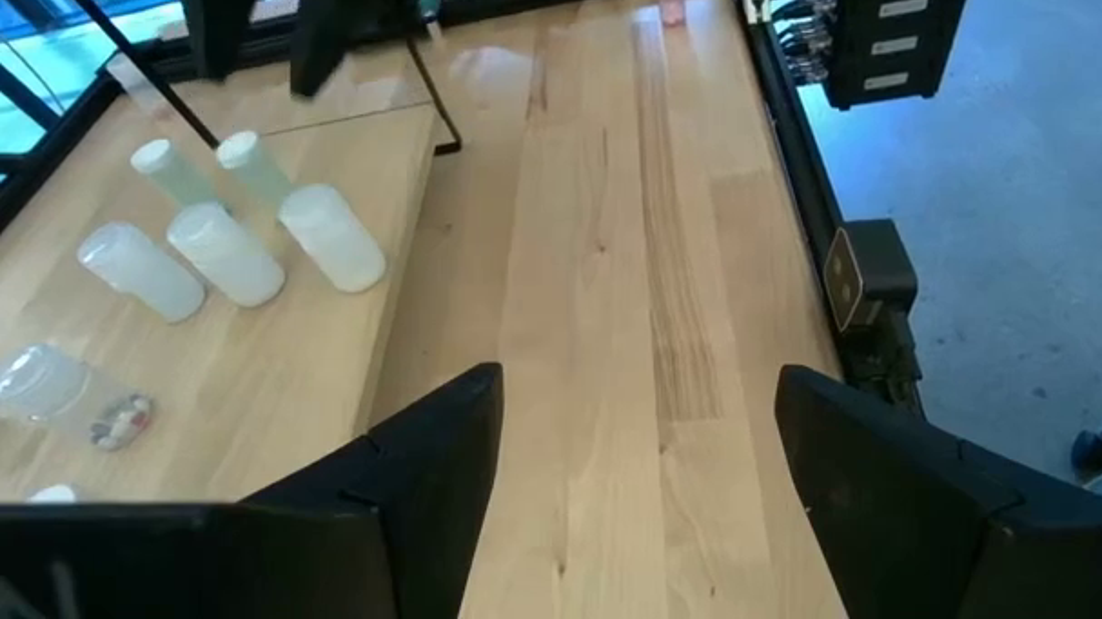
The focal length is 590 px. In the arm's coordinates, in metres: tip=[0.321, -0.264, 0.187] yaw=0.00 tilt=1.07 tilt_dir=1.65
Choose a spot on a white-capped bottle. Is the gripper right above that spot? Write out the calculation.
White-capped bottle: pixel (215, 244)
Going straight down, the gripper lands: below the picture
Error right in the picture ~ -0.235 m
Error up in the picture ~ 0.179 m
Picture right, in the arm's axes = (cos(yaw), sin(yaw)) = (cos(0.00), sin(0.00)) = (1.000, 0.000)
Picture up, in the arm's axes = (-sin(yaw), cos(yaw)) = (0.000, 1.000)
Move = error right * picture right + error up * picture up = -0.235 * (1.000, 0.000) + 0.179 * (0.000, 1.000) = (-0.235, 0.179) m
New position = tip + move = (0.321, -0.264) + (-0.235, 0.179) = (0.086, -0.085) m
Length of the move = sqrt((-0.235)**2 + 0.179**2) = 0.295 m
Lined up (within 0.02 m)? 0.295 >= 0.02, so no
